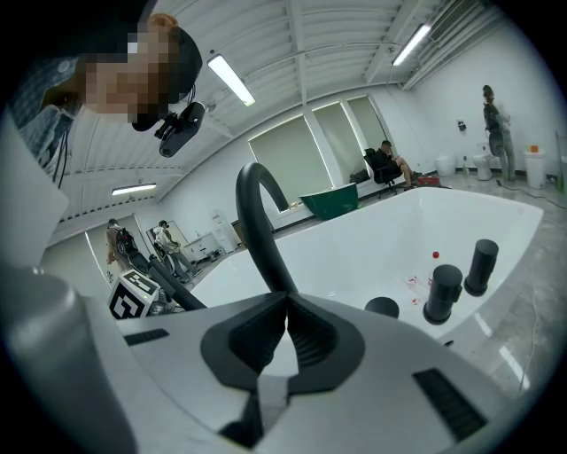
the surface at <174, 213> distance from lens: 411 cm
less depth (the surface at <345, 107> vs the surface at <210, 214>): The surface at <345, 107>
estimated depth of the surface at <194, 141>: 259 cm
